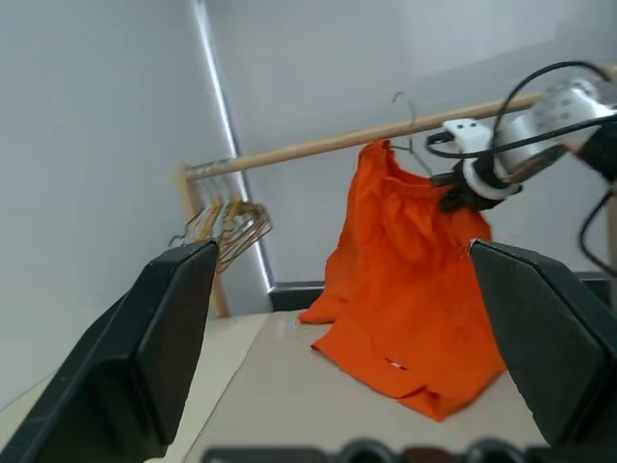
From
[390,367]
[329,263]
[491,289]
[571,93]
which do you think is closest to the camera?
[491,289]

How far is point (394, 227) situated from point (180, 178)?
1.598 feet

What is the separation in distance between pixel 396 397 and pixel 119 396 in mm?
456

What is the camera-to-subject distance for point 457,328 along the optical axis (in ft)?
1.768

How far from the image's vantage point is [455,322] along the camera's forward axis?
1.787 ft

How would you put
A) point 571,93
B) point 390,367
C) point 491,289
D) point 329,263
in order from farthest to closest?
point 329,263 > point 390,367 > point 571,93 > point 491,289

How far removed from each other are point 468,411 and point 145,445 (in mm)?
431

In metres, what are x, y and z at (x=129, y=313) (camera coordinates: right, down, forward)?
(-0.031, 0.014, 0.067)

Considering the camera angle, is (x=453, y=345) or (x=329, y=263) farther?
(x=329, y=263)

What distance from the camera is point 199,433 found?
474 millimetres

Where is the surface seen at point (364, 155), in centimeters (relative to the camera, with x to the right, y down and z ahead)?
(9.1, -12.3, 62.0)

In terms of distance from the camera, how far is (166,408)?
0.070 meters

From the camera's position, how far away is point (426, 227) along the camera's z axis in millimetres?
558

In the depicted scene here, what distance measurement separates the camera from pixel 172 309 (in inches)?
2.81

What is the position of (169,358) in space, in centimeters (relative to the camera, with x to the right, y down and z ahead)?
(-2.6, 2.3, 7.1)

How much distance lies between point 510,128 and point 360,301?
1.115 feet

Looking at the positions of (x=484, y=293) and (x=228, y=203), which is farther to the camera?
(x=228, y=203)

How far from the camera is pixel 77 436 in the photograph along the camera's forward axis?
0.058 metres

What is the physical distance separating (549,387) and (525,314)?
0.048 ft

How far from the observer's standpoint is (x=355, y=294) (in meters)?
0.634

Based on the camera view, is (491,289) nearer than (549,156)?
Yes

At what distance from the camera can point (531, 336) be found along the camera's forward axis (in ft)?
0.257
